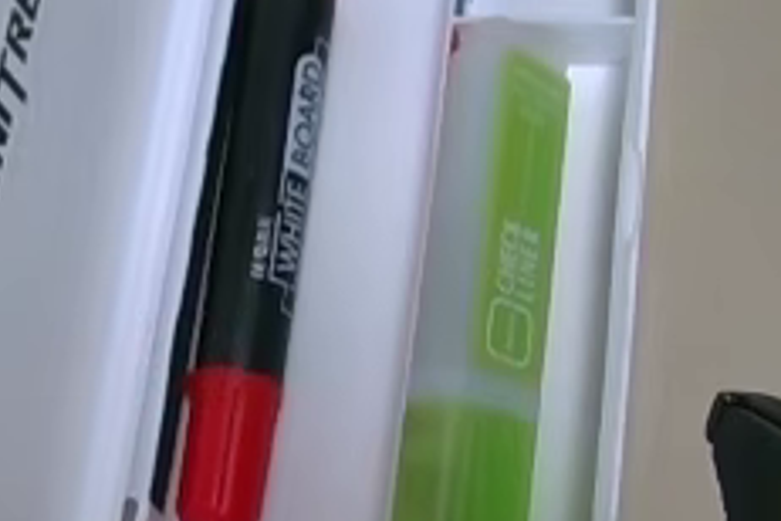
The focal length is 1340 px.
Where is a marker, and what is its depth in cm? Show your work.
Location: (265, 252)
Endpoints: (216, 247), (299, 258)
Apparent size = sqrt((299 - 216)**2 + (258 - 247)**2) = 84 px
Physical size ~ 1.7 cm
Distance = focal length * physical size / apparent size = 1340 * 1.7 / 84 = 27.1 cm
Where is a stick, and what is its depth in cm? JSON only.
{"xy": [488, 350], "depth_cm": 24.3}
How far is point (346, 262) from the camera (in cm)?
27.2
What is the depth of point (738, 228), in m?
0.256
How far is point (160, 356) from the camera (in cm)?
26.4
